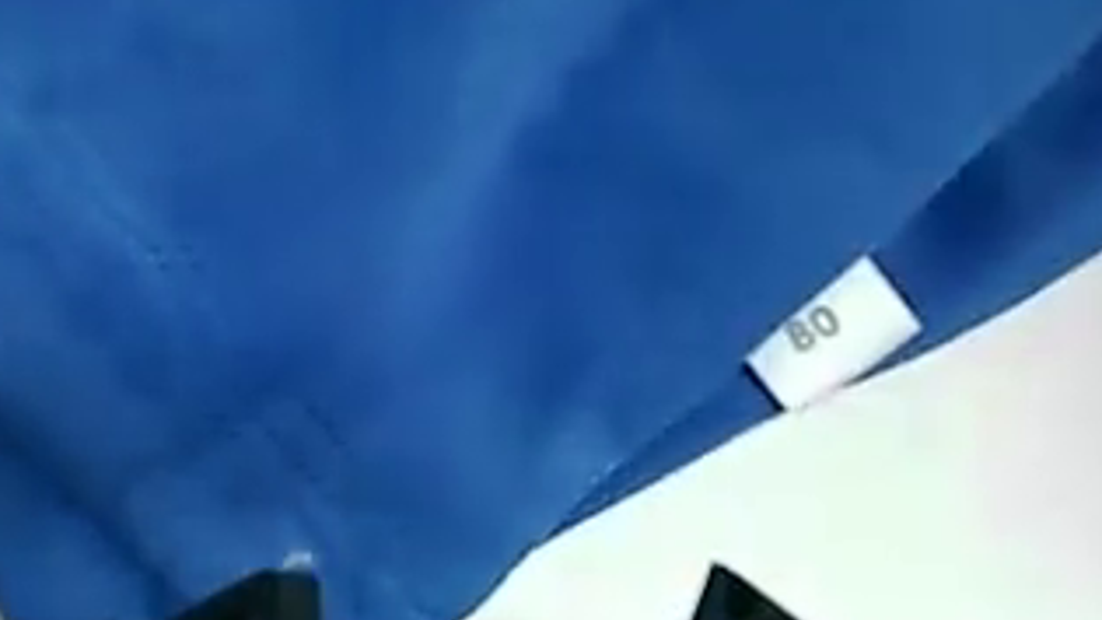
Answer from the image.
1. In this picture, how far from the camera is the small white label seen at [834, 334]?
roughly 6.2 inches
